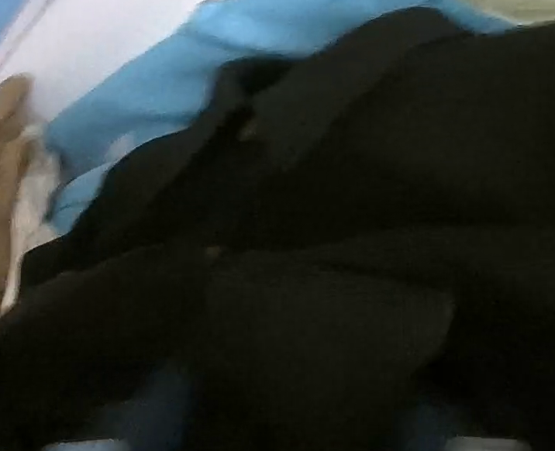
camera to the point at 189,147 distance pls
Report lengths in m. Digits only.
0.240
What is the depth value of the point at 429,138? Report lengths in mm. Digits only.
141
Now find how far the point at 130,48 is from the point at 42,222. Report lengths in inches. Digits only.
7.3
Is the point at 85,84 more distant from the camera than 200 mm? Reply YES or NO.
YES
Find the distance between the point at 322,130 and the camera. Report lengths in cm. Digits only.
16.9
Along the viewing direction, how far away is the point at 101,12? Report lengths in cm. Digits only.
33.0
